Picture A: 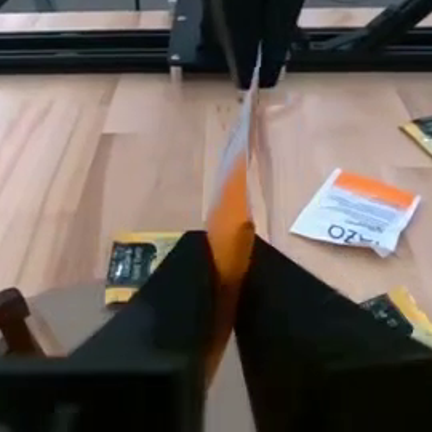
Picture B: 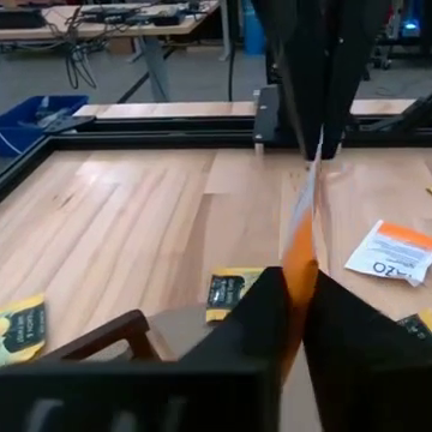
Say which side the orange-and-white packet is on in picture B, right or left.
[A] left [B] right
B

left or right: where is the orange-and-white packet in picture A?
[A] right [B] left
A

